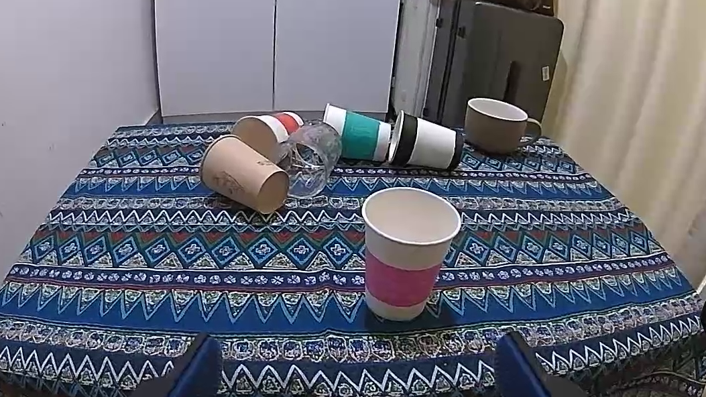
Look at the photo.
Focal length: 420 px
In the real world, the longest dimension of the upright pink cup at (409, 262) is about 4.2 inches.
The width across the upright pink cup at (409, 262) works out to 2.4 inches.
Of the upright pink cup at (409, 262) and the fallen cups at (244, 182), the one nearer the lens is the upright pink cup.
